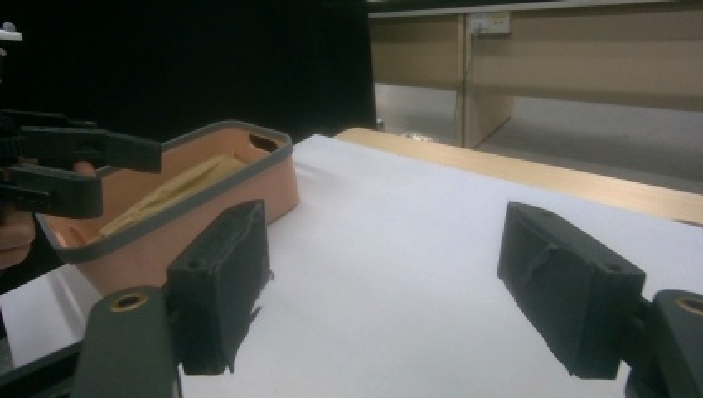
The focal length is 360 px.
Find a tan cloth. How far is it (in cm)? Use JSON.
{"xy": [203, 174], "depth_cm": 52.1}
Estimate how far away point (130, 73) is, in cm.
95.6
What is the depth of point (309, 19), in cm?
125.0
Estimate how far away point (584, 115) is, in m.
2.128
